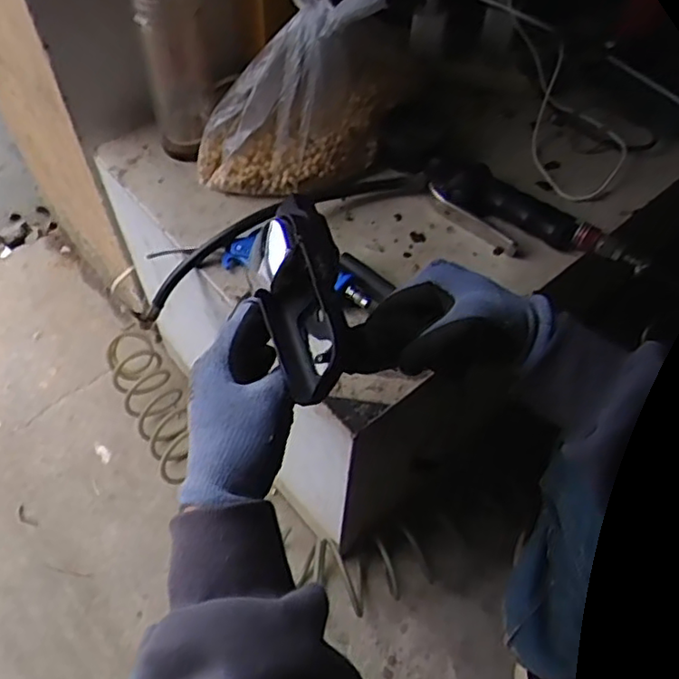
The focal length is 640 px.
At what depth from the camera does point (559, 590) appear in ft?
2.333

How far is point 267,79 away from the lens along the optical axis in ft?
1.977

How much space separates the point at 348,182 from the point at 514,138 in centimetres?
20.9

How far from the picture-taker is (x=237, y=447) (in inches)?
14.68

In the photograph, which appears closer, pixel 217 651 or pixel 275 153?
pixel 217 651

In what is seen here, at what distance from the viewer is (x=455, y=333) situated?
43.7cm

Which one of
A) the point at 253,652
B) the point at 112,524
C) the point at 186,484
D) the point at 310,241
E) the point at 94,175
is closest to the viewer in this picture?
the point at 253,652

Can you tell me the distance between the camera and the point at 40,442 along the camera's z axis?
3.211 feet

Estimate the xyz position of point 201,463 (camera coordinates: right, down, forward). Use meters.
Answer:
(-0.081, 0.072, 0.374)

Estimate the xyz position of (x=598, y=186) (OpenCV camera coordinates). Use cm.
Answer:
(28.0, -16.4, 69.0)

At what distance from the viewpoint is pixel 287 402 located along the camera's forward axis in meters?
0.398

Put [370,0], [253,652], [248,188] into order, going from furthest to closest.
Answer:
[248,188]
[370,0]
[253,652]

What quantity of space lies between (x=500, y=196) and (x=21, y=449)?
2.583 feet

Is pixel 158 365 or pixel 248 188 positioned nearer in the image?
pixel 248 188

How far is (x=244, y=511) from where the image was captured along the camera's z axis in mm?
368

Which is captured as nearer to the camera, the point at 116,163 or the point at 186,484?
the point at 186,484

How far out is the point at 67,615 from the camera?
866 millimetres

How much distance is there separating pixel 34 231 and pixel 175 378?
483 mm

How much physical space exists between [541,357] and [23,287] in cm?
96.0

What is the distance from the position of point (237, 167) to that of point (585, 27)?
46.6 centimetres

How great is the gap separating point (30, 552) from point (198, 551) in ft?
2.213

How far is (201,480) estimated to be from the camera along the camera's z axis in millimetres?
369

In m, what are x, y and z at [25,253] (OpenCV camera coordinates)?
(-0.564, -0.154, 1.150)
